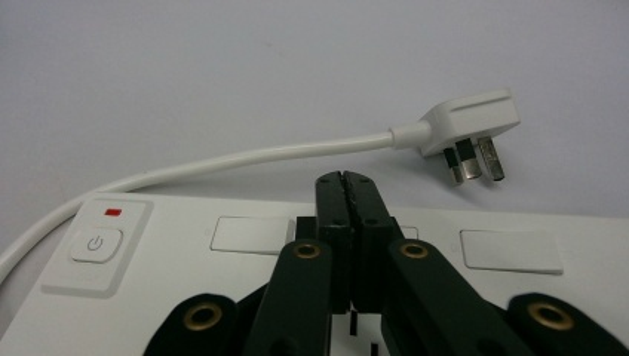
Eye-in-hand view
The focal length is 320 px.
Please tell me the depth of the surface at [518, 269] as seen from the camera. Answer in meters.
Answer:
~0.102 meters
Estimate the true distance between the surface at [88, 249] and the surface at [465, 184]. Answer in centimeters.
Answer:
~15.8 centimeters
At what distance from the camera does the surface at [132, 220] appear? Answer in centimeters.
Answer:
~12.2 centimeters
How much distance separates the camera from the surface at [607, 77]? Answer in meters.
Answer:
~0.183 meters
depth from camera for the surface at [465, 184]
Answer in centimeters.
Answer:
~15.0 centimeters
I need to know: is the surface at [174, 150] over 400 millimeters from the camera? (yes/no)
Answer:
no
